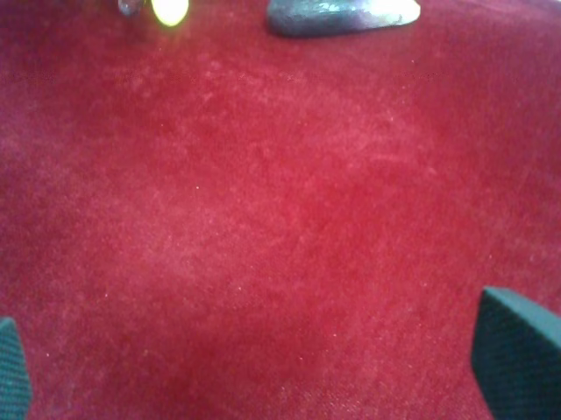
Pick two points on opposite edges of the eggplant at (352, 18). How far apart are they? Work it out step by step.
True size: about 15.3 cm
Edge pixels: (267, 18), (416, 18)
Size in pixels = 416 - 267 = 149 px
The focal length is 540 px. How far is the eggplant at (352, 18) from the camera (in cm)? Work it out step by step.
Depth = focal length * true size / size in pixels = 540 * 15.3 / 149 = 55.4 cm
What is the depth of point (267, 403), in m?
0.356
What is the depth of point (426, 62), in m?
0.533
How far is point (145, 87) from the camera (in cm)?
53.3
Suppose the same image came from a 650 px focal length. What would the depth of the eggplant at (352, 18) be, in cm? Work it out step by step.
Depth = focal length * true size / size in pixels = 650 * 15.3 / 149 = 66.7 cm
